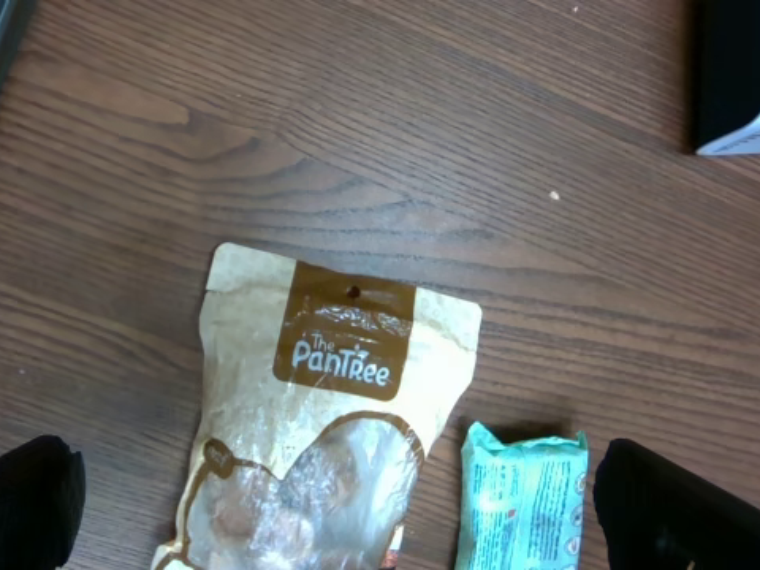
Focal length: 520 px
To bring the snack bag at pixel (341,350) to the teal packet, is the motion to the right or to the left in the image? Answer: Right.
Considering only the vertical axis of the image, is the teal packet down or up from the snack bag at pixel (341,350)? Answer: Down.
